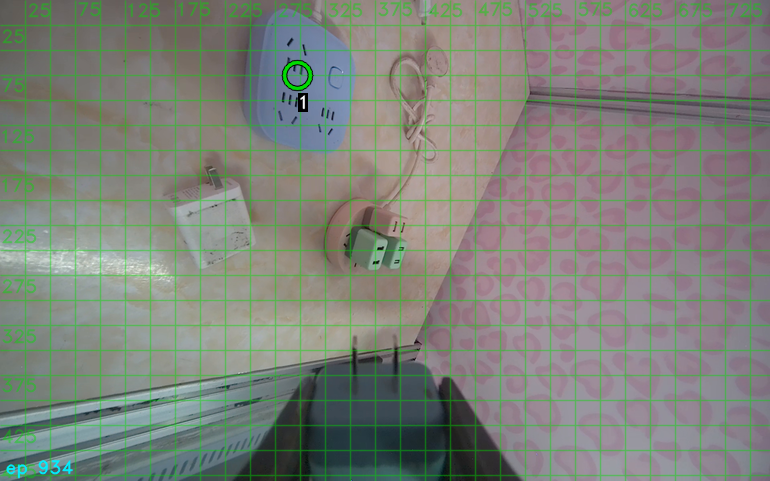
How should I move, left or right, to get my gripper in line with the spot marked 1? left
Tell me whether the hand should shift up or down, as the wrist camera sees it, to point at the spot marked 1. up
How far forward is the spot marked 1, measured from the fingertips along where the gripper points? 0.203 m
